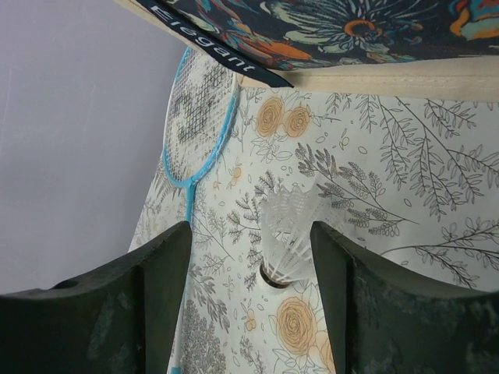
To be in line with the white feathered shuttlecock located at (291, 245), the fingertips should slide 1 in right.
